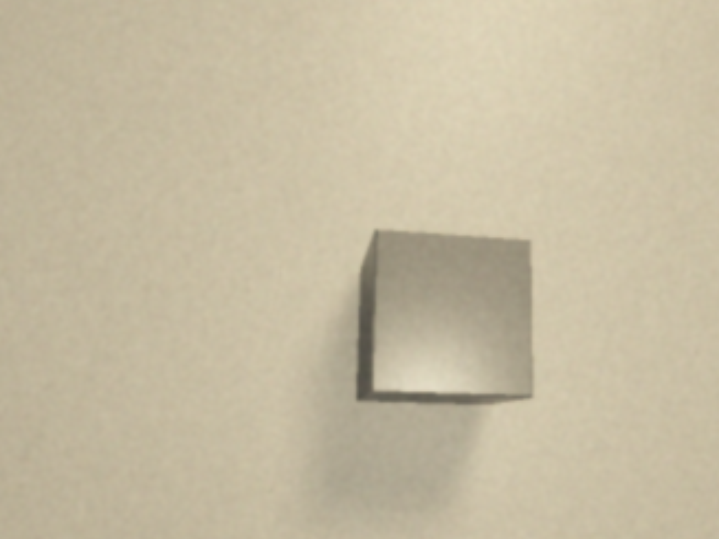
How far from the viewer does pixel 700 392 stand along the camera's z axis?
0.200 metres

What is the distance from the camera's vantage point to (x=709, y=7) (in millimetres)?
236

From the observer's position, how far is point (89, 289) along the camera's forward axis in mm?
192

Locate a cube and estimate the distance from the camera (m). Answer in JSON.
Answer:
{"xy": [445, 320], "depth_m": 0.157}

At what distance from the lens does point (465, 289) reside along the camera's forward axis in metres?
0.159

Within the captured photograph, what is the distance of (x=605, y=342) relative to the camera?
0.660 ft

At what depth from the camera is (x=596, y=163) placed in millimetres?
216

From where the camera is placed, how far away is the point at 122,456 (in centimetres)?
18.1
